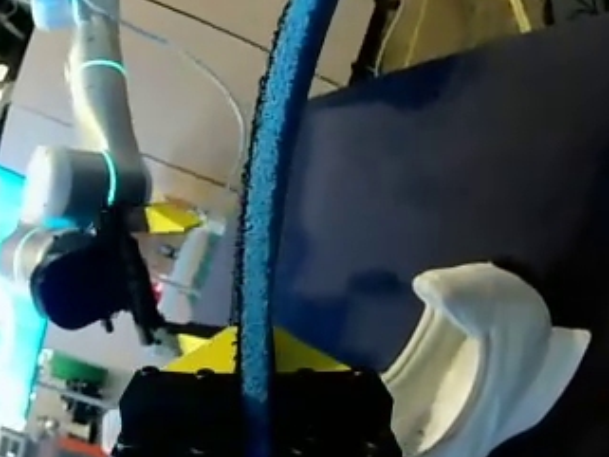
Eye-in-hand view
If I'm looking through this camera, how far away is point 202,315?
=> About 97 cm from the camera.
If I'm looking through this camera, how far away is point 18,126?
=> About 178 cm from the camera.
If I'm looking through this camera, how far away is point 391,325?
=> About 39 cm from the camera.
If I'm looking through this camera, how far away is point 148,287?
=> About 35 cm from the camera.
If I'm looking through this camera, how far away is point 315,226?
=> About 61 cm from the camera.
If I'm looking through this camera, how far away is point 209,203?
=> About 230 cm from the camera.
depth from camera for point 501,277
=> It's 20 cm away.
